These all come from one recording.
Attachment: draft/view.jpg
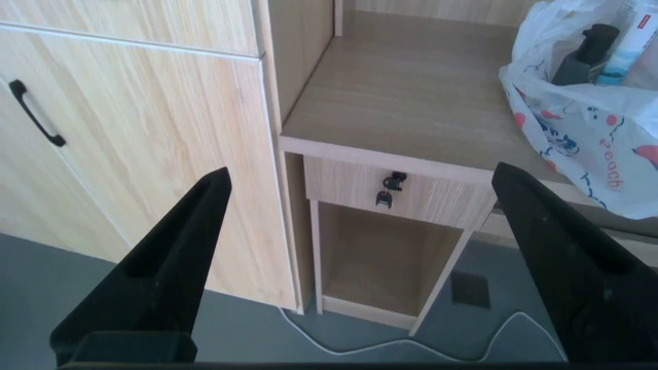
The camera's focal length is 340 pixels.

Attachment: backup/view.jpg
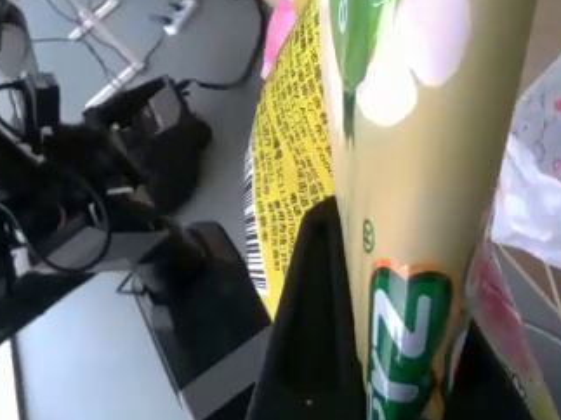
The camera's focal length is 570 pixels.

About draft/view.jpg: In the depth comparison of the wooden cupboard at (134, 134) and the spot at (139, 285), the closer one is the spot at (139, 285).
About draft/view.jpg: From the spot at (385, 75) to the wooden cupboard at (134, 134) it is 42.8 cm.
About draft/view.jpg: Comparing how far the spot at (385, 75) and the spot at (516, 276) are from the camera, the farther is the spot at (516, 276).
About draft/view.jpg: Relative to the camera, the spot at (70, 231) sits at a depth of 90.3 cm.
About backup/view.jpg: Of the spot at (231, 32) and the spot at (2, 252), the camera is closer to the spot at (2, 252).
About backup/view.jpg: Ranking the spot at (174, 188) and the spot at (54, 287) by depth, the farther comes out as the spot at (174, 188).
